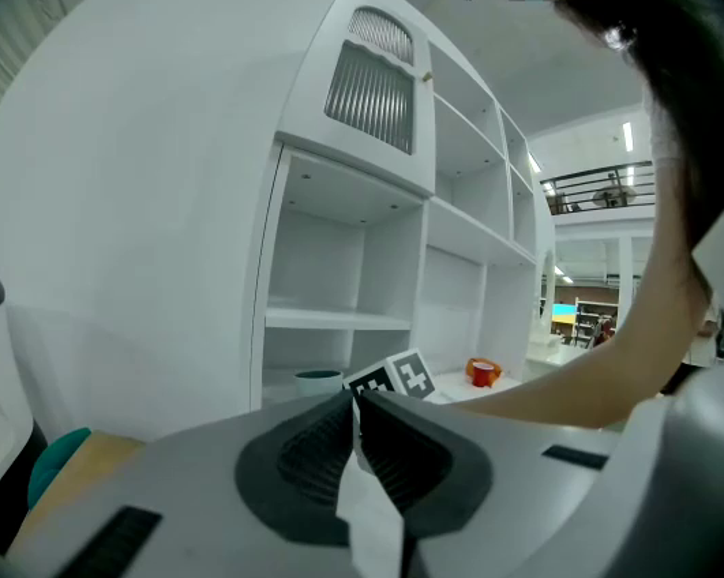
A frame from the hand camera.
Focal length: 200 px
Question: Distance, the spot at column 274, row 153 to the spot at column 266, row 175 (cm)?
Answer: 3.6 centimeters

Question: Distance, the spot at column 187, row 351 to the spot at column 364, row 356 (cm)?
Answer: 38.2 centimeters

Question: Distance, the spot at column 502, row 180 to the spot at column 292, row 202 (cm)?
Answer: 68.1 centimeters

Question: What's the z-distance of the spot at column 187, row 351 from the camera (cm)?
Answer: 28.3 centimeters

